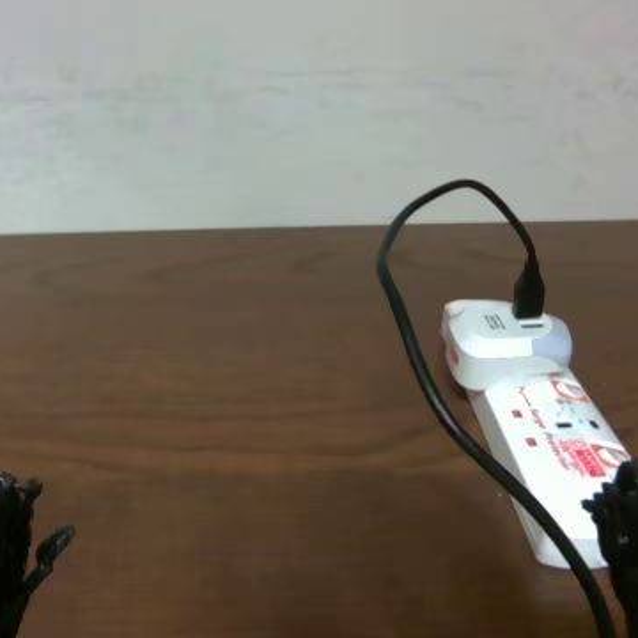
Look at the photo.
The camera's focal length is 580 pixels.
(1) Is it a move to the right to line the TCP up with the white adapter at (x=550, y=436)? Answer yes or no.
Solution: Yes
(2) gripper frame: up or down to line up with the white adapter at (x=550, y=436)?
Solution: Down
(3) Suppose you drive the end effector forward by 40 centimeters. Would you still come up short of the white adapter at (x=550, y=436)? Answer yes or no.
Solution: No
